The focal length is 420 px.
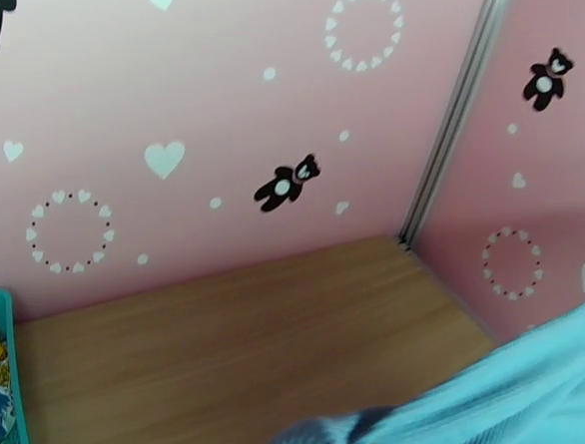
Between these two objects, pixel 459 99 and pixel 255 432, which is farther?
pixel 459 99

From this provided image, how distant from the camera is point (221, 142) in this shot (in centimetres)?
70.1

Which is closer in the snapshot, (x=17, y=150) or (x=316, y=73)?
(x=17, y=150)

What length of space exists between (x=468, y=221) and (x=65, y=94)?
880 mm

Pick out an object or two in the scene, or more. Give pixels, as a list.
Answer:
- teal plastic mesh basket (17, 379)

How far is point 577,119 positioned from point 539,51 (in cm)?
16.6

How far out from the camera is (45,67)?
47.0 cm

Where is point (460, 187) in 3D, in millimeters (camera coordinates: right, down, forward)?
(398, -88, 945)

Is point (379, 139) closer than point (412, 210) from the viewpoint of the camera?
Yes

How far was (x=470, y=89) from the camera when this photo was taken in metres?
0.86

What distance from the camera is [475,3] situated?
0.76m

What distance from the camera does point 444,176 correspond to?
985mm

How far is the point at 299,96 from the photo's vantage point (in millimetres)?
722

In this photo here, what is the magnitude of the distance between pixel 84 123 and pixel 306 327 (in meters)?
0.54

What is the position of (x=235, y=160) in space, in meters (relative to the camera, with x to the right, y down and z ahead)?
(-0.103, -0.110, 0.738)

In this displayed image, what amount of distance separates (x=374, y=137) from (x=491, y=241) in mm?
361

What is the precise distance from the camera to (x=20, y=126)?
49.3 centimetres

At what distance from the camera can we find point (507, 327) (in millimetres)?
868
